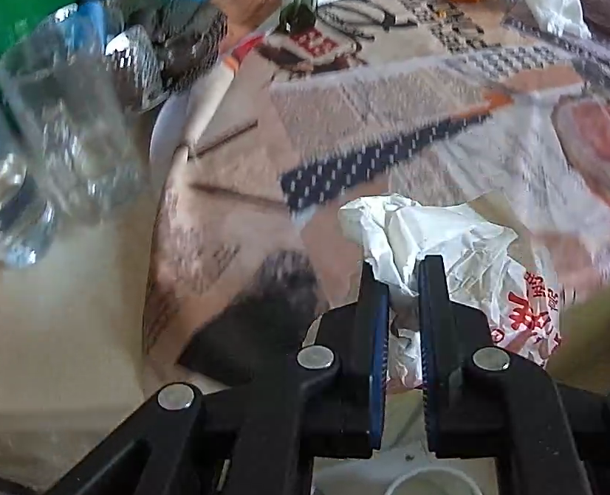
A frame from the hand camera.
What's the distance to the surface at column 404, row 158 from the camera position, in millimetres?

I'd estimate 332mm.

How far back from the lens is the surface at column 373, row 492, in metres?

Close to 0.825m.

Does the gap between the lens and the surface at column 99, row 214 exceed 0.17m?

yes

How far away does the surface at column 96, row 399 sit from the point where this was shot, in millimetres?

About 239mm.

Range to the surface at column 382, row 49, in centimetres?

Close to 41.9cm.

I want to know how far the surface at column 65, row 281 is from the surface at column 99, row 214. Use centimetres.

Around 5.5cm, point to point.

